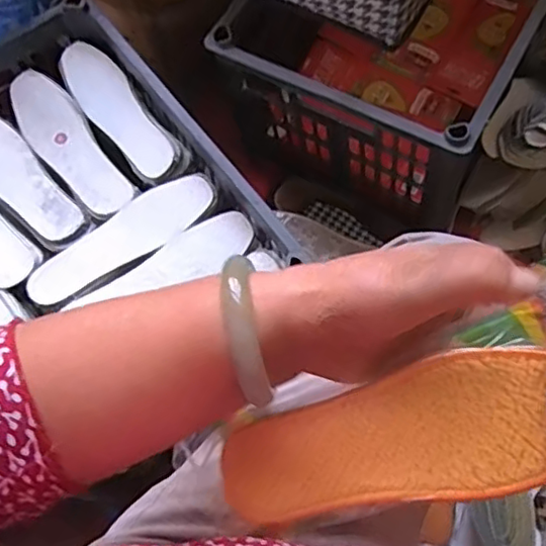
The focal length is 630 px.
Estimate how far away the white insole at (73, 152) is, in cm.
74.3
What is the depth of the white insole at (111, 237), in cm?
69.7
